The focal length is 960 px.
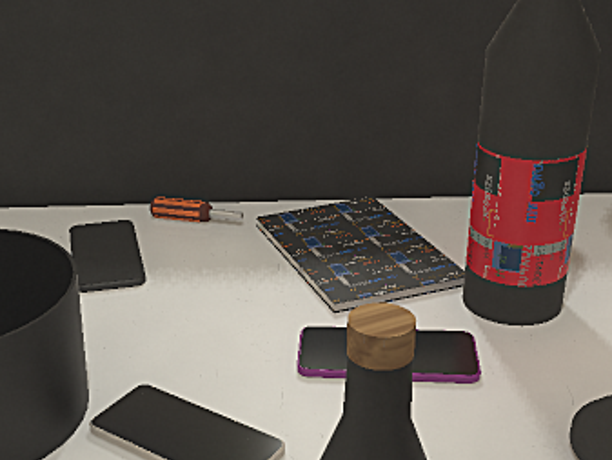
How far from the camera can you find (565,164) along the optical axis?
815 millimetres

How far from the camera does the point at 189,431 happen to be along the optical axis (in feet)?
2.34

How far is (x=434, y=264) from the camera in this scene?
95.9 cm

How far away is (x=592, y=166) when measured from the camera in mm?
1156

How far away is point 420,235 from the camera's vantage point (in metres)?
1.02

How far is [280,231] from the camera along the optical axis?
102.6 centimetres

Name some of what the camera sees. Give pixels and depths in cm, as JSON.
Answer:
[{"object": "phone", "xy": [189, 439], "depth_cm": 70.6}]

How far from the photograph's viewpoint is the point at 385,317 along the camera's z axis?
17.04 inches
